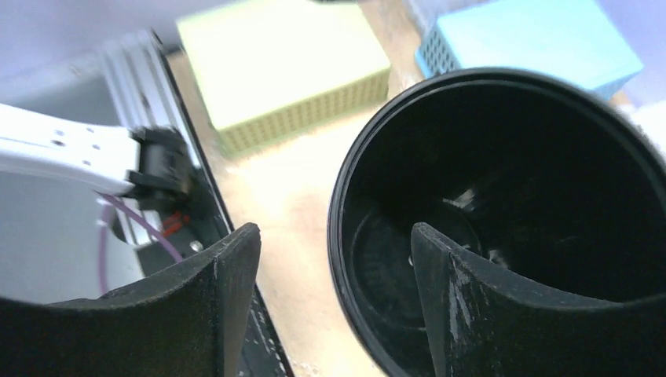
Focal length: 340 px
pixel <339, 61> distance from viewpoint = 491 millimetres.
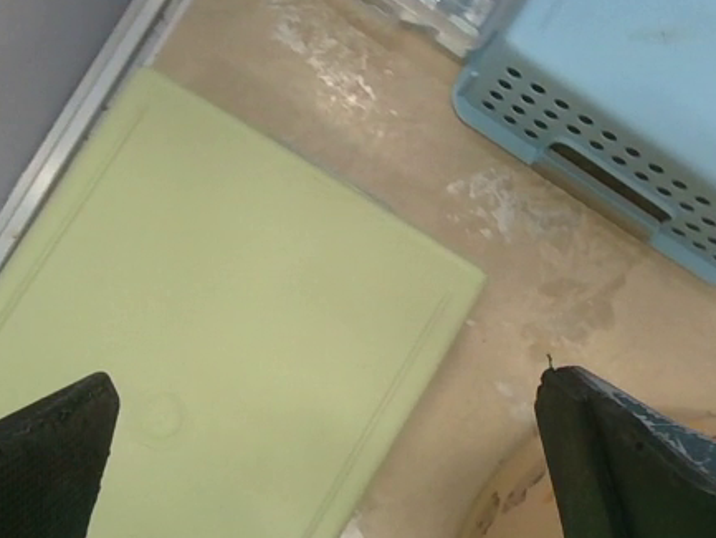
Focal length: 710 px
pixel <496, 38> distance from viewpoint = 353 millimetres.
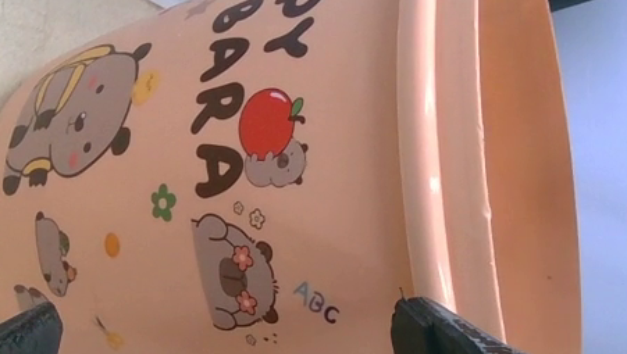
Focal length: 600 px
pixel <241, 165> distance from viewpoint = 174 millimetres.
